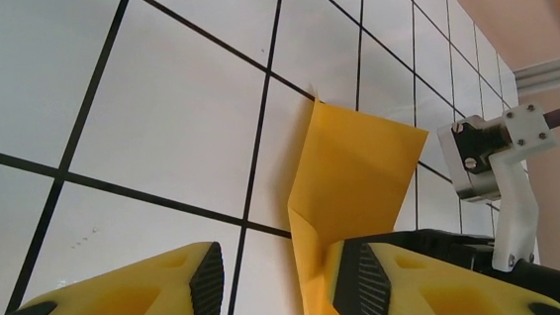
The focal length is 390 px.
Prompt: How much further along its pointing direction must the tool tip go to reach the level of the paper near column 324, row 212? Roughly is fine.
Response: ~14 cm

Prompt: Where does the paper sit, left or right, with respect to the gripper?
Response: Right

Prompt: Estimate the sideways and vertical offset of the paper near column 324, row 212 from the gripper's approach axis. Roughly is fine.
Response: 2 cm to the right, then 10 cm down

